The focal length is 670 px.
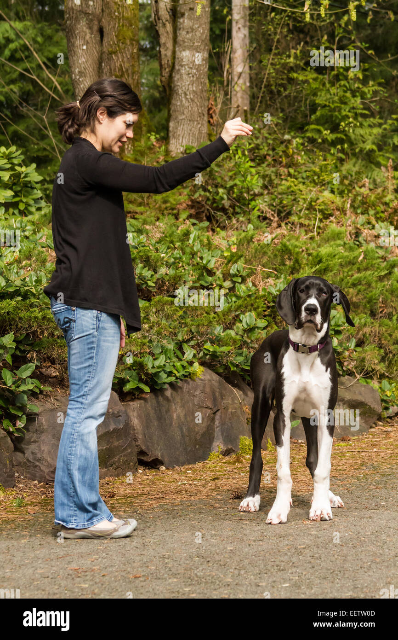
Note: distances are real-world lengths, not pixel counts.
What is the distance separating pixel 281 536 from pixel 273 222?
723 cm

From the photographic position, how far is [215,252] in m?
7.96

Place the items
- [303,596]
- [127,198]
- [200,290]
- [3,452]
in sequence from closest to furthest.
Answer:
1. [303,596]
2. [3,452]
3. [200,290]
4. [127,198]

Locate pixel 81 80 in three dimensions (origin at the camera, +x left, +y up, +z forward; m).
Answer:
(1.83, 3.72, 10.45)

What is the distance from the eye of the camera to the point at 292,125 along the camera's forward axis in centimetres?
1734

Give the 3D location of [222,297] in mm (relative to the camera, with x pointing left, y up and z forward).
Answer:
(-264, 254, 7480)

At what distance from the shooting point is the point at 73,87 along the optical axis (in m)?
10.3

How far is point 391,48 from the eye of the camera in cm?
1947

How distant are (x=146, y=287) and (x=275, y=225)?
3787 millimetres

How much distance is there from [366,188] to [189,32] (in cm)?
391

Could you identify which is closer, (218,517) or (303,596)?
(303,596)

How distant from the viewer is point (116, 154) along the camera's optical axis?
10.6 metres

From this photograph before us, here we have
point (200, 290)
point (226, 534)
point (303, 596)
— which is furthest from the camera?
point (200, 290)

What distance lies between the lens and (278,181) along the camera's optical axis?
1153 cm

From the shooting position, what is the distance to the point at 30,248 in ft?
22.7

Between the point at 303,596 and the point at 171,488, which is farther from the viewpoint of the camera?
the point at 171,488

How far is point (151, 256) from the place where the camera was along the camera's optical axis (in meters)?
7.36

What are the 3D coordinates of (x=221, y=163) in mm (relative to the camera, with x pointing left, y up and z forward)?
(-355, 2482, 10656)

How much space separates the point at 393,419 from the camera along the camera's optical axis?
835cm

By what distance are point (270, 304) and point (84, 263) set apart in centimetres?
410

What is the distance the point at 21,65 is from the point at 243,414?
46.1 feet

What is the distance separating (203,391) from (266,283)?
2005 mm
